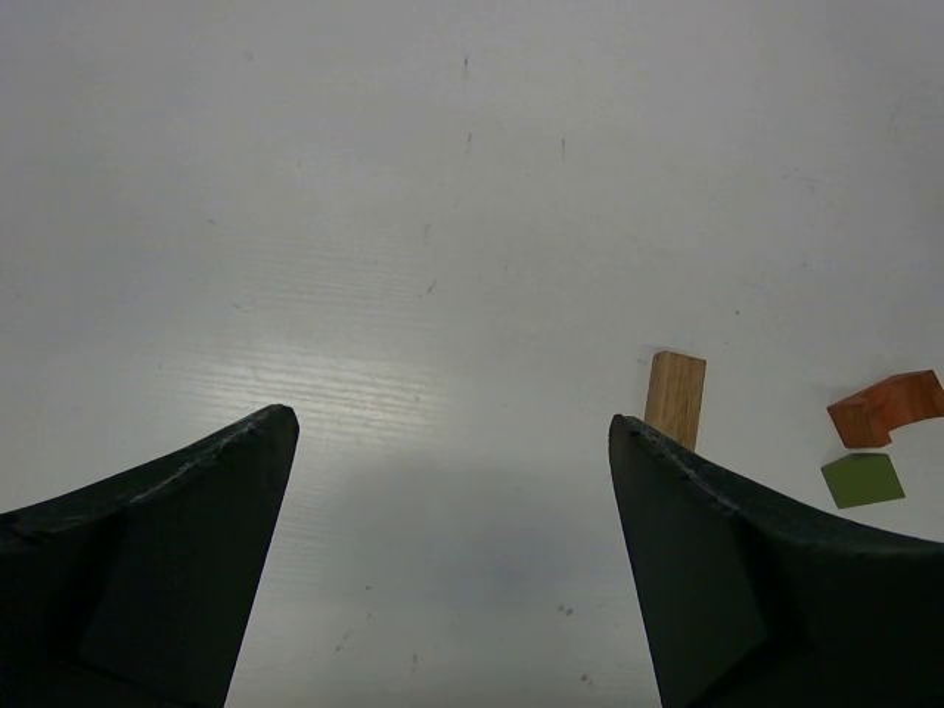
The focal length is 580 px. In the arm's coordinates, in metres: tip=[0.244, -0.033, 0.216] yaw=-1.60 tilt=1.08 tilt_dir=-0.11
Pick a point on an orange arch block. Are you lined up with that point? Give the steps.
Orange arch block: pixel (906, 398)
Spot straight below the gripper: (415, 452)
Gap right in the image ≈ 0.315 m
Gap up in the image ≈ 0.035 m
Image right, in the arm's axes = (cos(yaw), sin(yaw)) = (cos(-1.60), sin(-1.60)) = (-0.029, -1.000)
Image up, in the arm's axes = (-sin(yaw), cos(yaw)) = (1.000, -0.029)
Move = gap right × image right + gap up × image up = 0.315 × (-0.029, -1.000) + 0.035 × (1.000, -0.029) = (0.026, -0.316) m
New position = tip + move = (0.244, -0.033) + (0.026, -0.316) = (0.270, -0.349) m
Distance to move = √(0.026² + (-0.316)²) = 0.317 m
Lined up (within 0.02 m)? 0.317 ≥ 0.02, so no
